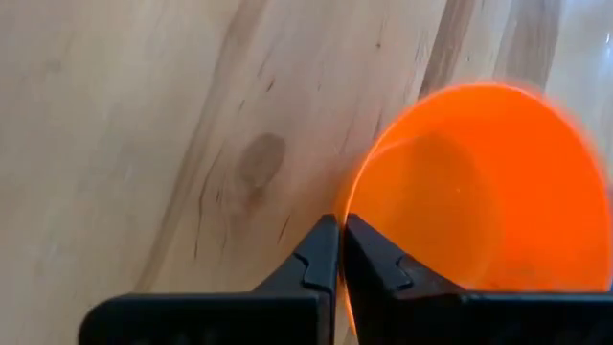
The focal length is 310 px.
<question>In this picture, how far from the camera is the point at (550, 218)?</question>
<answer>138 mm</answer>
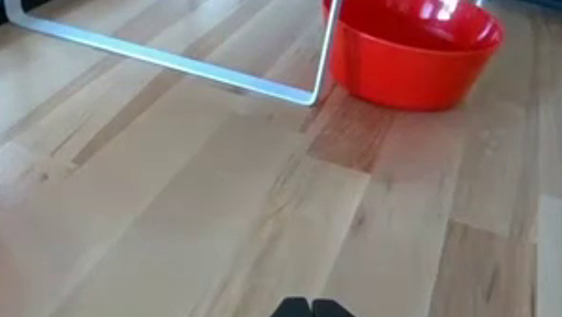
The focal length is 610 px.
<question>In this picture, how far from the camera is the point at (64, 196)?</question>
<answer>272 mm</answer>
